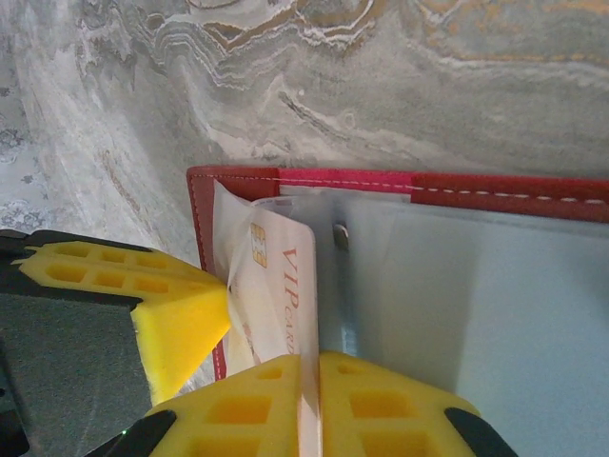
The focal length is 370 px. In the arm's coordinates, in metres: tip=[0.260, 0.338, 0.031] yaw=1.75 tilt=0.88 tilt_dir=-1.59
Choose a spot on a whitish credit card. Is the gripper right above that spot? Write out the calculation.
Whitish credit card: pixel (285, 286)
Spot straight below the gripper: (336, 354)
Offset right in the image ≈ -0.010 m
Offset up in the image ≈ 0.020 m
Image right, in the arm's axes = (cos(yaw), sin(yaw)) = (cos(1.75), sin(1.75)) = (-0.178, 0.984)
Image up, in the arm's axes = (-sin(yaw), cos(yaw)) = (-0.984, -0.178)
Move = offset right * image right + offset up * image up = -0.010 * (-0.178, 0.984) + 0.020 * (-0.984, -0.178) = (-0.018, -0.013) m
Target = tip + move = (0.260, 0.338) + (-0.018, -0.013) = (0.242, 0.325) m
Distance to move = sqrt((-0.018)^2 + (-0.013)^2) = 0.022 m
Lined up (within 0.02 m)? 0.022 >= 0.02, so no
